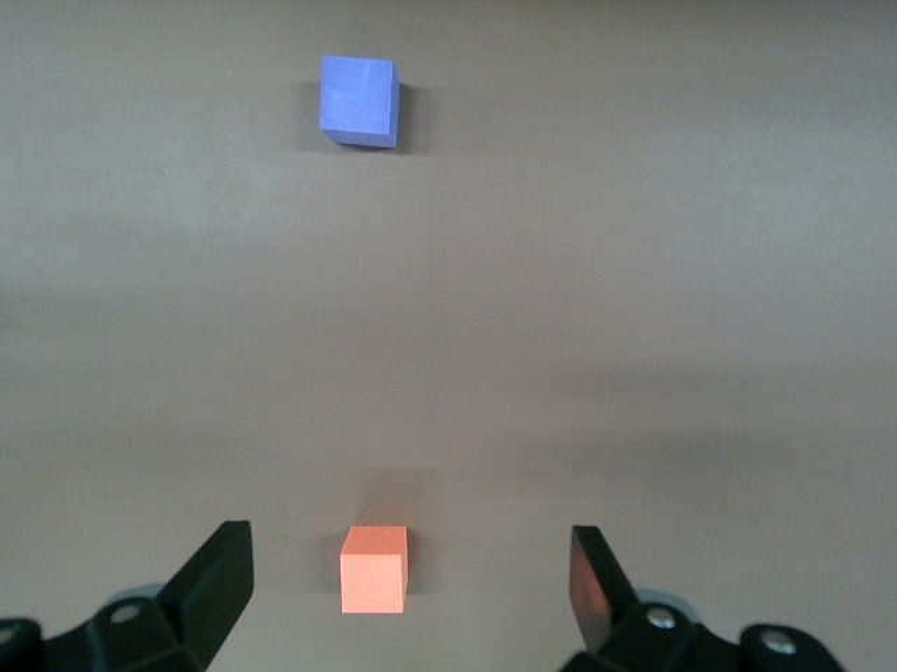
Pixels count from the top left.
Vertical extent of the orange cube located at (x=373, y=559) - 2 inches
